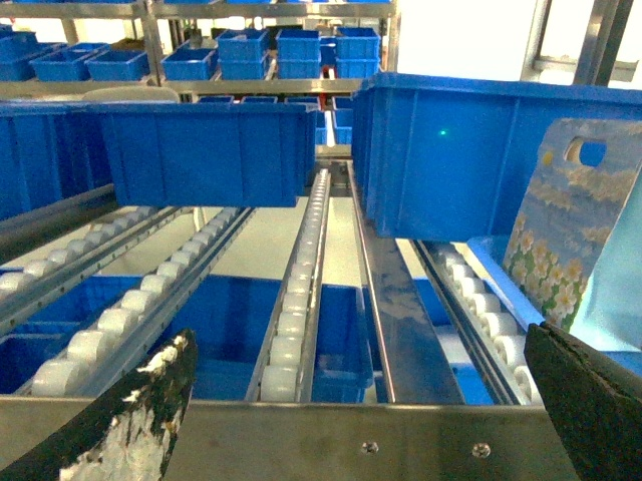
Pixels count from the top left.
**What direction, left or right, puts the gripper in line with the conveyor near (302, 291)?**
Left, judging by the image.

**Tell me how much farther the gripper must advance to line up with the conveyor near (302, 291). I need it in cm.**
Estimated 24.8 cm.

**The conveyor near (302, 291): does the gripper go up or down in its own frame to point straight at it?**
Move down.

